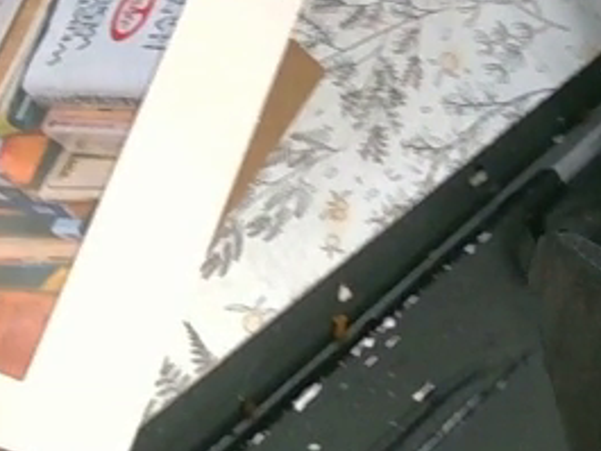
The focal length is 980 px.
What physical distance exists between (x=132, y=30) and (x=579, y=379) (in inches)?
11.88

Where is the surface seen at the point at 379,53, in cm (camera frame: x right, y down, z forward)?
(3.7, -8.1, 45.4)

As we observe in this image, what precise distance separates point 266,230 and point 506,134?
0.149 meters

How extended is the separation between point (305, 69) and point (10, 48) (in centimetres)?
13.0

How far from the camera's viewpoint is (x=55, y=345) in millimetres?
381

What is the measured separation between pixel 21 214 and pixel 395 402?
0.622ft

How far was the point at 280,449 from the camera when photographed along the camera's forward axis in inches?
16.79

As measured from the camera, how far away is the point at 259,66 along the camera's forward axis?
0.423m

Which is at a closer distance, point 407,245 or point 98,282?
point 98,282

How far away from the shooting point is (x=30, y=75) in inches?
14.83

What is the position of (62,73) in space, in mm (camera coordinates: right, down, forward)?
(-95, -61, 382)

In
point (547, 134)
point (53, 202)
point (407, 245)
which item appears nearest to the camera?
point (53, 202)

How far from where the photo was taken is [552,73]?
502 mm

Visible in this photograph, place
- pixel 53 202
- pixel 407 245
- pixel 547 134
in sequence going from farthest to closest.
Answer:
pixel 547 134, pixel 407 245, pixel 53 202

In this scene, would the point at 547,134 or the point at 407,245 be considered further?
the point at 547,134

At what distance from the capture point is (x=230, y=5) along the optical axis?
0.417m

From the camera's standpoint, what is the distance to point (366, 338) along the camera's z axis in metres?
0.448

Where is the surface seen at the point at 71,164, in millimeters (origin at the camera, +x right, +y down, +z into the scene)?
(-91, -25, 384)

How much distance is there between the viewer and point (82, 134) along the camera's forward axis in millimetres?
386

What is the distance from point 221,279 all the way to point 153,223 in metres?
0.039

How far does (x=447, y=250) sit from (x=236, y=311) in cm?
11.4

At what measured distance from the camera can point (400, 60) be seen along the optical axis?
0.460 m
